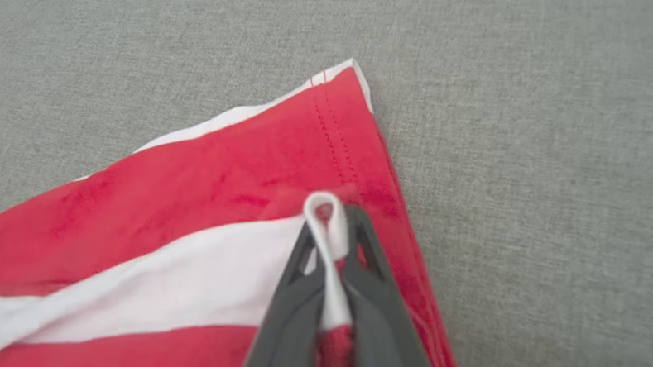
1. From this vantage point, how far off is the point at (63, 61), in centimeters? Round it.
22 cm
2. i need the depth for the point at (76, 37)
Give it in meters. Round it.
0.23 m
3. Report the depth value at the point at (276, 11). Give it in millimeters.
179 mm
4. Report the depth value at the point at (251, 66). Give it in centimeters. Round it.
17 cm
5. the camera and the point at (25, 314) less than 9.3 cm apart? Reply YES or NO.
NO
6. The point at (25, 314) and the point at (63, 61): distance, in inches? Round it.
6 in
